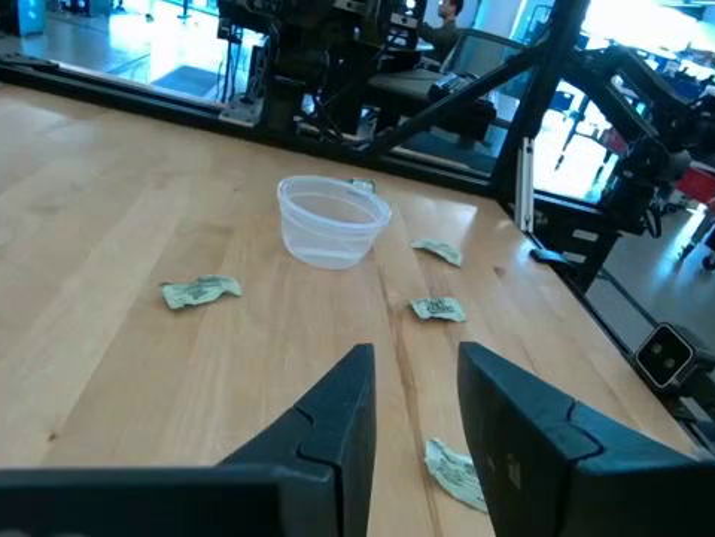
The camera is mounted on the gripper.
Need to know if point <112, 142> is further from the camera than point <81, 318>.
Yes
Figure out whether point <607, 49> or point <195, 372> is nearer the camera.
point <195, 372>
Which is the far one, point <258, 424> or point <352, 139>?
point <352, 139>
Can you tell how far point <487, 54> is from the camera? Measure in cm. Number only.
255.2
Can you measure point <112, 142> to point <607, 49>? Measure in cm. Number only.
68.3
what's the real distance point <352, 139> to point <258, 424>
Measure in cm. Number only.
59.0
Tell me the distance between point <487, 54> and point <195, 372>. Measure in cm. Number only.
268.0
